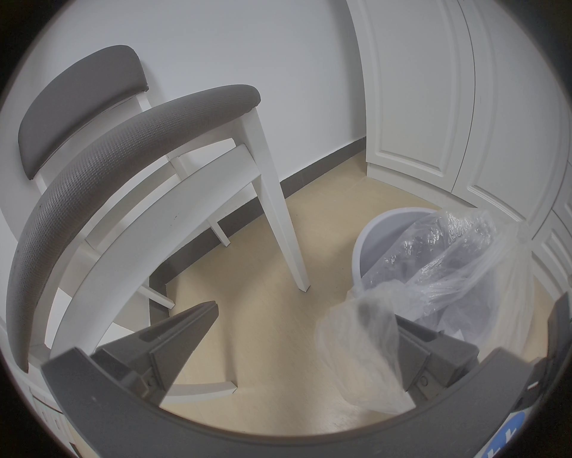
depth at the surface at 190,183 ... 11.3 centimeters
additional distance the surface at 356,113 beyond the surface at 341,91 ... 13.3 centimeters
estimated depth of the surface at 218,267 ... 53.5 centimeters
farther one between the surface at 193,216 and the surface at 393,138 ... the surface at 393,138
